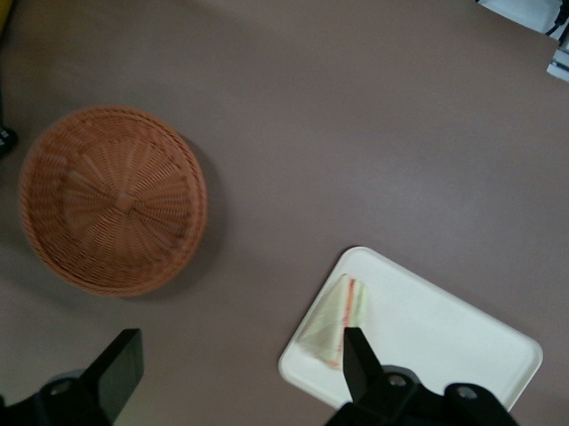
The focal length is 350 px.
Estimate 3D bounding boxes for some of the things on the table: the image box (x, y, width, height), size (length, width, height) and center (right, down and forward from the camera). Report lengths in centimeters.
1. brown wicker basket: [20, 106, 187, 190], [28.5, 28.2, 5.5], [-26.4, -1.8, 55.7] cm

